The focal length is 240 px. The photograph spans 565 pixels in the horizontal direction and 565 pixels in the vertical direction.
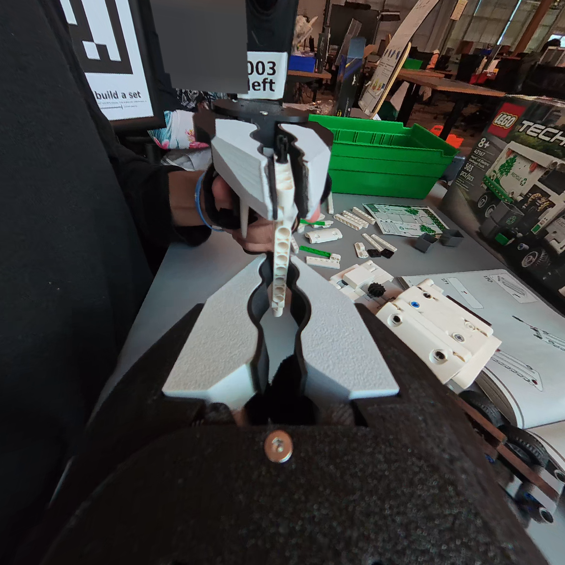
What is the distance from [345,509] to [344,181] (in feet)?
1.734

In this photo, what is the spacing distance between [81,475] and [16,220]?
0.557 feet

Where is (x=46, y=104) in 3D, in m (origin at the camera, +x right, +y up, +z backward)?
(-0.153, 0.115, -0.154)

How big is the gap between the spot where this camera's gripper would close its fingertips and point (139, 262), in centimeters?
20.8

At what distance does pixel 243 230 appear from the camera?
0.147 m

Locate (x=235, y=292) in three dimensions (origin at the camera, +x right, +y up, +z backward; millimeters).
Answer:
(-20, -4, -101)

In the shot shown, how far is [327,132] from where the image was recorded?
16.1 centimetres

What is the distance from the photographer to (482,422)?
0.180 meters

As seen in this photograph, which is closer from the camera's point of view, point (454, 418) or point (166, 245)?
point (454, 418)

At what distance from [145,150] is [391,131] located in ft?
2.775

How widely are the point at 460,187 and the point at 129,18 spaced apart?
667 mm

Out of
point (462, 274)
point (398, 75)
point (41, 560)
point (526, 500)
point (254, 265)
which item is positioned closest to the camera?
point (41, 560)

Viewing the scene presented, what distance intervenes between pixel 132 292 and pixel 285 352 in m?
0.177

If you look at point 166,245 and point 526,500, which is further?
point 166,245

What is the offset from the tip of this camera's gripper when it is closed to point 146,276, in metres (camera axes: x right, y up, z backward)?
(-0.167, -0.007, -0.142)

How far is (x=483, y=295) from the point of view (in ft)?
1.043

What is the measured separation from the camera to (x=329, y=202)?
46.4cm

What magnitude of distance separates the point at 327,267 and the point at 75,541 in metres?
0.326

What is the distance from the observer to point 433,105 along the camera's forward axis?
15.462 feet

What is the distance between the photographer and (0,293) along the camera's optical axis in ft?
0.436

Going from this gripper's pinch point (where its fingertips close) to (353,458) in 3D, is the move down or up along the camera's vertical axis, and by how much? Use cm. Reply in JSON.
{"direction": "down", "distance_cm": 5.0}

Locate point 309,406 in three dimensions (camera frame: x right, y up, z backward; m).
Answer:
(0.023, -0.104, -0.199)

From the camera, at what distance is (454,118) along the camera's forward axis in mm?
2619

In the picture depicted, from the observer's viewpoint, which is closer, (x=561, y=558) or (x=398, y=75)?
(x=561, y=558)

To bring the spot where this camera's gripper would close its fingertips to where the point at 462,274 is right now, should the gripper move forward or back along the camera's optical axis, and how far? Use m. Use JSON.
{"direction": "forward", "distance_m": 0.193}

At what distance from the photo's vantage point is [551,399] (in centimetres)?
21.2

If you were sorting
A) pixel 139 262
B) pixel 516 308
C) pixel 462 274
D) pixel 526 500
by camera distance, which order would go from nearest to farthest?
1. pixel 526 500
2. pixel 139 262
3. pixel 516 308
4. pixel 462 274
